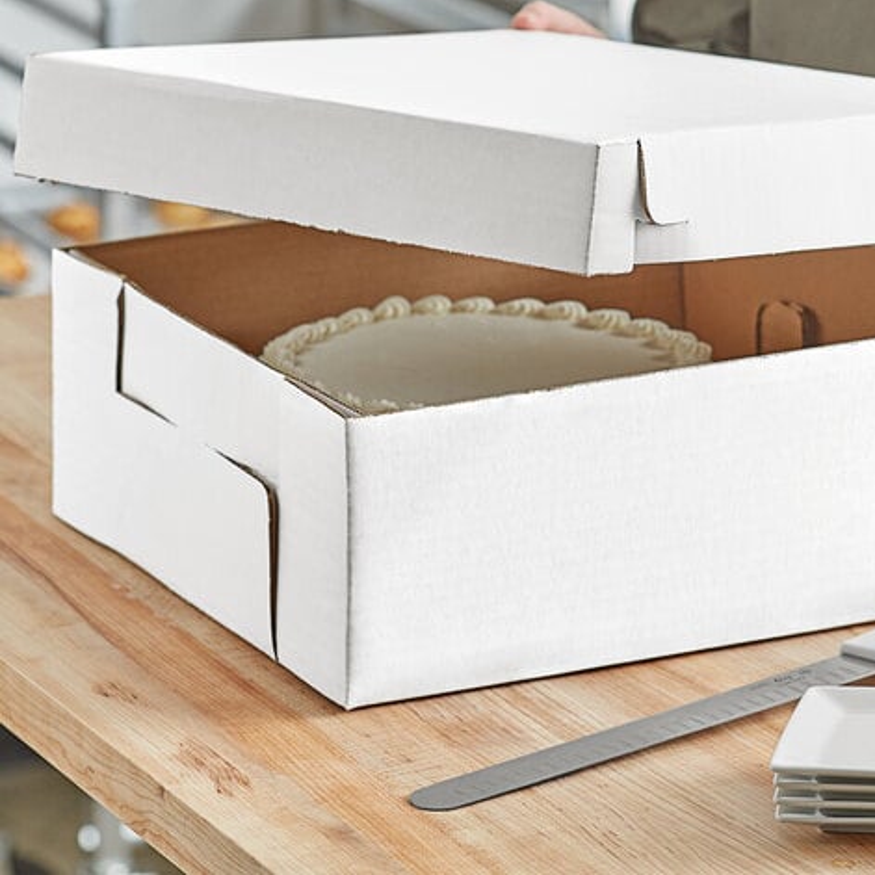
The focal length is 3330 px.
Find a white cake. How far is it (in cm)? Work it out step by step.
Position in the image: (470, 352)
Opposite edges: (262, 355), (705, 344)
Size in the image = √((705 - 262)² + (355 - 344)²) = 443 px
Real size ≈ 27.9 cm
Depth = focal length × real size / size in the image = 3330 × 27.9 / 443 = 209.7 cm
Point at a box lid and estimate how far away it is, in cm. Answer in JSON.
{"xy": [535, 143], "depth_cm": 173.9}
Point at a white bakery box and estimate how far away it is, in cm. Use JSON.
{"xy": [560, 478], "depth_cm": 180.2}
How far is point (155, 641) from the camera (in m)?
1.882
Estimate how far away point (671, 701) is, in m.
1.822
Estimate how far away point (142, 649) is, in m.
1.871
